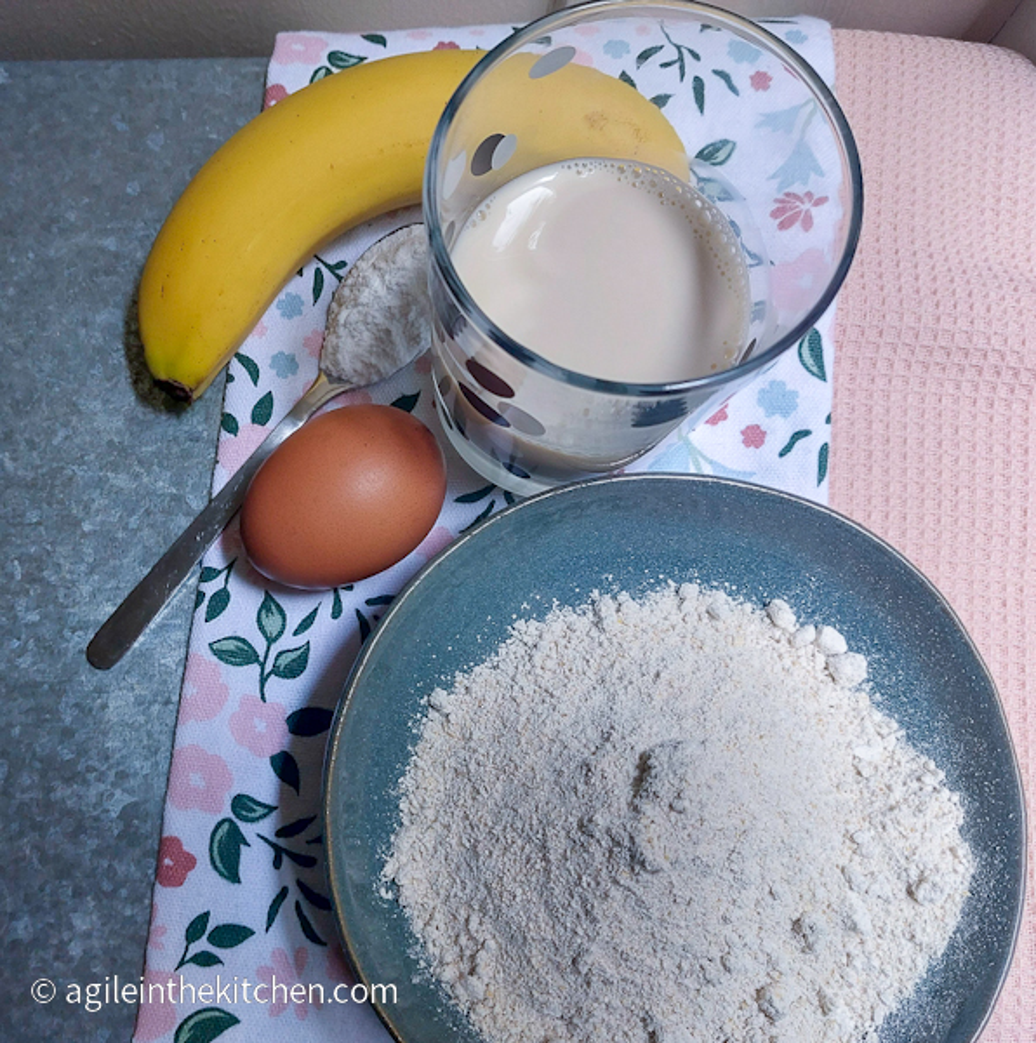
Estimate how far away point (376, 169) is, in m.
0.250
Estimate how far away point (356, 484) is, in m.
0.230
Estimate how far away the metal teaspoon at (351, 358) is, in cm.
25.2
